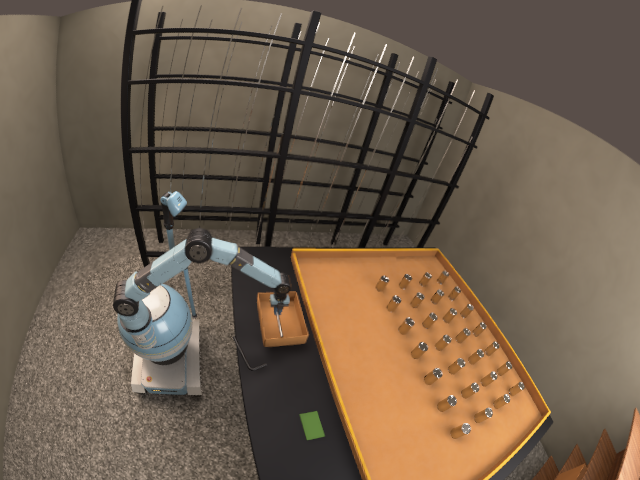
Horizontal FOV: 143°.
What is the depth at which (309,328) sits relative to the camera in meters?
1.457

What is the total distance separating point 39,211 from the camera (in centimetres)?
146.3

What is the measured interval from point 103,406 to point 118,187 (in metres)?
2.307

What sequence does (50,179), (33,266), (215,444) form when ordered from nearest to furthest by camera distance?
(215,444) < (33,266) < (50,179)

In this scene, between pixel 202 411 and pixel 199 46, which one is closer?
pixel 202 411

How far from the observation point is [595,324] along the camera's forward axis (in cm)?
126.3

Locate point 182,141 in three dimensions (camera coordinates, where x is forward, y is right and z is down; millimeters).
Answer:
(2265, -1433, -1026)

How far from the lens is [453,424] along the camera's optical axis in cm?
106.3

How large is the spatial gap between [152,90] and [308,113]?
158.8 centimetres

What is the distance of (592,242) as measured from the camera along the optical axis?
1.385m

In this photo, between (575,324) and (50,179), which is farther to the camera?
(50,179)

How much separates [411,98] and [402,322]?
2.527 m

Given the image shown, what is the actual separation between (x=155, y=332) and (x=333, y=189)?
2.567 metres

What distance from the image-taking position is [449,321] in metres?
1.705

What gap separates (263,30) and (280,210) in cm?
176.1

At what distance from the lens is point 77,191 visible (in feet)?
6.821

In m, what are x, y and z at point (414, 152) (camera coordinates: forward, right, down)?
(3.130, 1.265, -1.171)

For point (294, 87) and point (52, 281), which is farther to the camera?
point (52, 281)

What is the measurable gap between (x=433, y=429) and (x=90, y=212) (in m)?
3.997

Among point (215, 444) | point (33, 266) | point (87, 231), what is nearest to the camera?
point (215, 444)

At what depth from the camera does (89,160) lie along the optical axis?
1.951m

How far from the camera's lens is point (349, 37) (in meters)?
2.020

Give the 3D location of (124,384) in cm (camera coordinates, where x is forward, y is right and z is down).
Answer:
(133.2, -149.9, 110.8)
